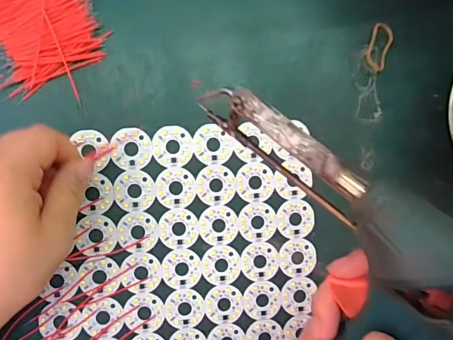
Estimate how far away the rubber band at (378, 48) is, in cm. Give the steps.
Opposite edges: (386, 23), (370, 72)
True size ~ 4.0 cm
Size in the image = sqrt((386 - 370)**2 + (72 - 23)**2) = 52 px
Focal length ~ 390 px
Distance from the camera = focal length * true size / size in the image = 390 * 4.0 / 52 = 30.0 cm
